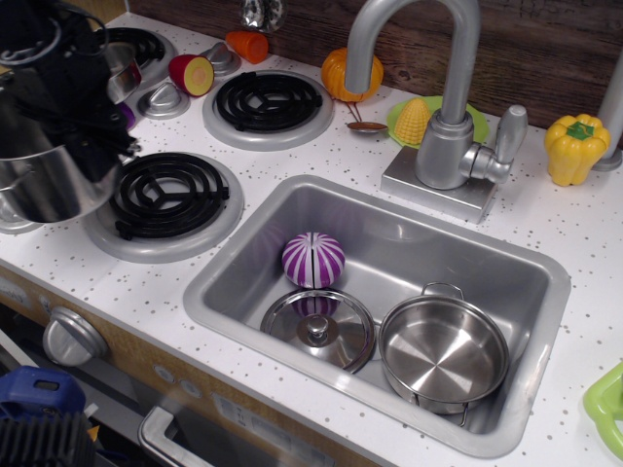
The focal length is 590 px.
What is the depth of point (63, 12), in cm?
34.4
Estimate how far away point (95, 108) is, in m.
0.359
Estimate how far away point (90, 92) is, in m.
0.367
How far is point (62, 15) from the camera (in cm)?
34.2
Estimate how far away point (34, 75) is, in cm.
33.4
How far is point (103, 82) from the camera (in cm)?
37.2
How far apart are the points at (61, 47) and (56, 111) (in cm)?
4.0
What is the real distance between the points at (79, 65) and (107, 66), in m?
0.023
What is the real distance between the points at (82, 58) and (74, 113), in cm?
3.3
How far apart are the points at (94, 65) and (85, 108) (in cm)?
2.8
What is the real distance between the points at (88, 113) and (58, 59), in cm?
3.4
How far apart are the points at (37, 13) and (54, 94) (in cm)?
4.7
